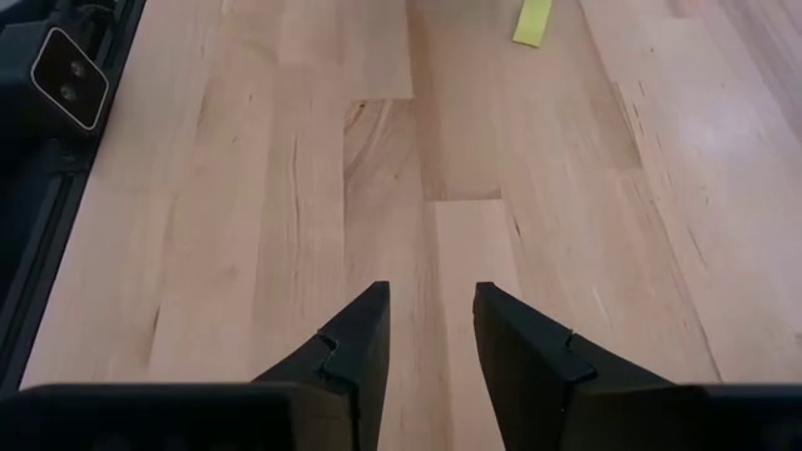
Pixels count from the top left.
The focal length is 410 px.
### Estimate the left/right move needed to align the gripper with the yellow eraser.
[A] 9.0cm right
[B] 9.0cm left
[A]

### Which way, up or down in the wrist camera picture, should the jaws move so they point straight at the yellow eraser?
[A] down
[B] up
[B]

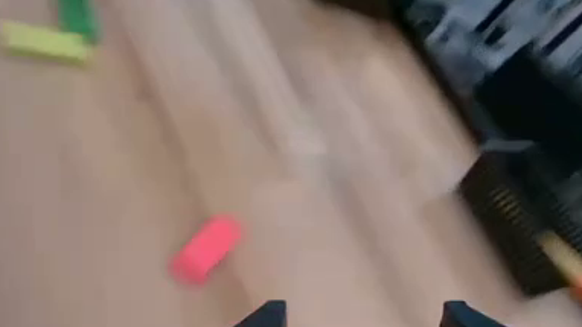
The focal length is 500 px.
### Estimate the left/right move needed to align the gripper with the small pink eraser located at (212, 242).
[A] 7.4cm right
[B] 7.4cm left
[B]

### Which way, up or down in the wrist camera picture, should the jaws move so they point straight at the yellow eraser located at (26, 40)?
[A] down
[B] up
[B]

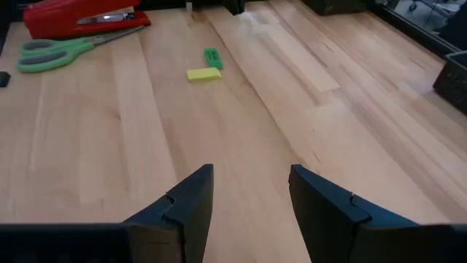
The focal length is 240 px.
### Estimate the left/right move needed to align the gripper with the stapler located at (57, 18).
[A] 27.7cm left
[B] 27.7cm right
[A]

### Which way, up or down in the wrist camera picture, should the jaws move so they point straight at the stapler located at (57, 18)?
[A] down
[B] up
[B]

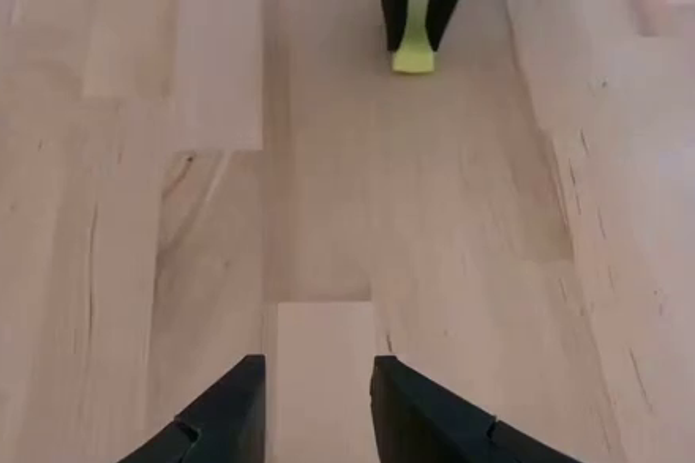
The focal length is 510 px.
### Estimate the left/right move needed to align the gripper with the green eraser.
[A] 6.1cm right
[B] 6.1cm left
[A]

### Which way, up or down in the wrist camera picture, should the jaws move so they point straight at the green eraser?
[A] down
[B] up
[B]

